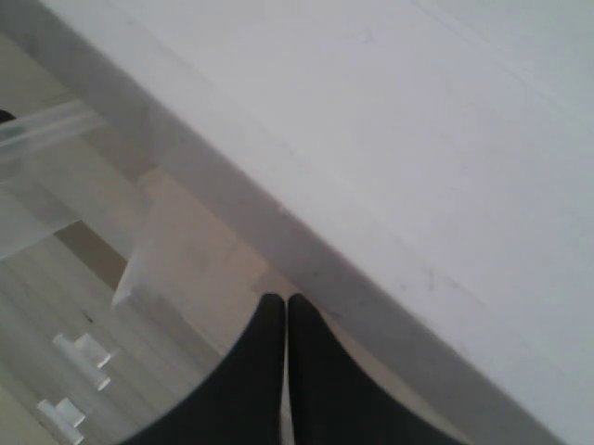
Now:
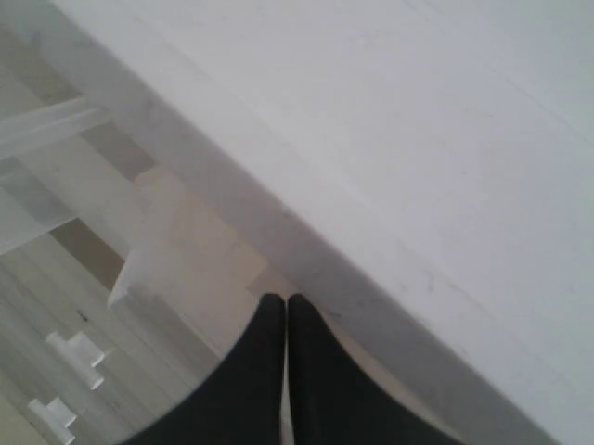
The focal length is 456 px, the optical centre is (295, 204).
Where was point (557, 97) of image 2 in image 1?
[560, 89]
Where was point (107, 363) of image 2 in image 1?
[113, 364]
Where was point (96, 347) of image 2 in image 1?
[102, 348]
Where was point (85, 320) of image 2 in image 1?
[91, 321]
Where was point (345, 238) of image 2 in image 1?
[344, 238]
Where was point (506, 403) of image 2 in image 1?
[507, 400]
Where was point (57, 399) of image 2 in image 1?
[65, 399]
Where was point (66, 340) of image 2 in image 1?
[72, 342]
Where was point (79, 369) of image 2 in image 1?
[86, 370]
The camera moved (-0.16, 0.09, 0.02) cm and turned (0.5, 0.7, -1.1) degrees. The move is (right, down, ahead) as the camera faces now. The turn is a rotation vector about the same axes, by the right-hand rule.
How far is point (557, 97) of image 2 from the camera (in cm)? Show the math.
In image 1: (560, 89)
Lens distortion: small
Corrected for the turn = (560, 89) rotated by (-0.5, -0.7, 1.1) degrees = (554, 99)
Disparity in x = 554 − 557 = -3 px, too small to triangulate
Depth ≈ 27.1 cm
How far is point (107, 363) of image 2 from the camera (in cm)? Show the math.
In image 1: (113, 364)
Lens distortion: small
Corrected for the turn = (113, 364) rotated by (-0.5, -0.7, 1.1) degrees = (103, 366)
Disparity in x = 103 − 107 = -4 px, too small to triangulate
Depth ≈ 18.5 cm
